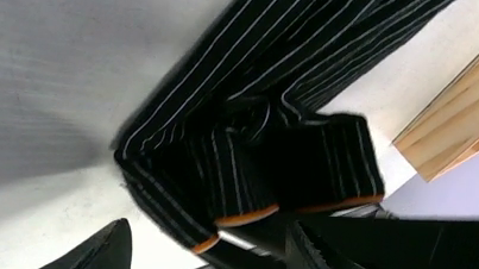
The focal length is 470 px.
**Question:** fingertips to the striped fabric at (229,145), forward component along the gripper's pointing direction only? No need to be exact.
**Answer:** 2 cm

